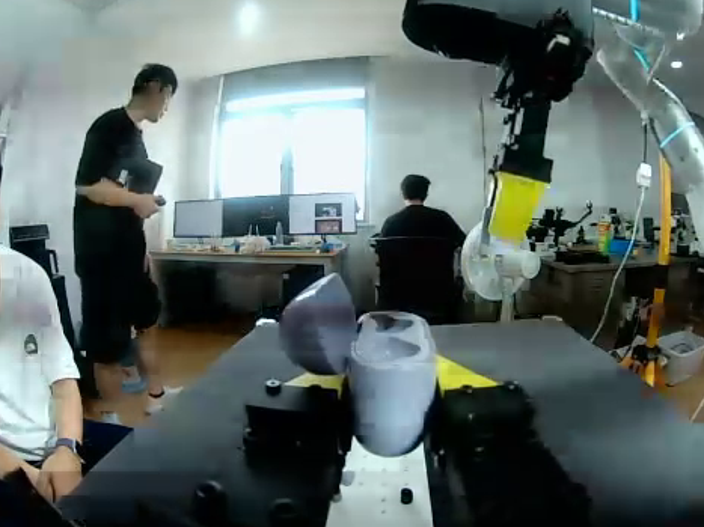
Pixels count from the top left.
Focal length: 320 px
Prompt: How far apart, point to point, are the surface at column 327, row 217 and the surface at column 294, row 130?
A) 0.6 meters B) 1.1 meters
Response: B)

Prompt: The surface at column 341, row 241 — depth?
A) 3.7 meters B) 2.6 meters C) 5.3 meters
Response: B)

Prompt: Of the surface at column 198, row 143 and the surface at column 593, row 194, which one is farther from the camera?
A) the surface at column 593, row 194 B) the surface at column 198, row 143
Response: B)

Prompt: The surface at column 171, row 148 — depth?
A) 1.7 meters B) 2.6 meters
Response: B)

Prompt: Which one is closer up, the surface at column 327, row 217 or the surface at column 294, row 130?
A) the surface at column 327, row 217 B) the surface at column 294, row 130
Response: A)

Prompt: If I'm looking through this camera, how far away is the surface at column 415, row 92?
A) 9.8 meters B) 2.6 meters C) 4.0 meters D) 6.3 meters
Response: B)

